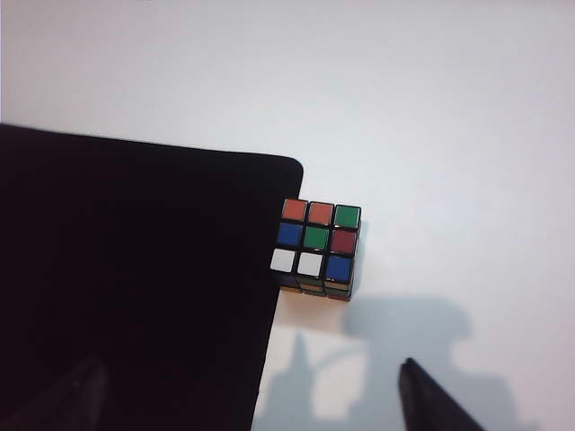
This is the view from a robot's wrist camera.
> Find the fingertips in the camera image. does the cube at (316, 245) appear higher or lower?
Higher
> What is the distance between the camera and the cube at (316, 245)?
0.282 m
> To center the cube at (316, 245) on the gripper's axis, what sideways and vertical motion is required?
Right by 0.022 m; down by 0.084 m
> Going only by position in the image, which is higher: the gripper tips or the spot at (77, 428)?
The gripper tips
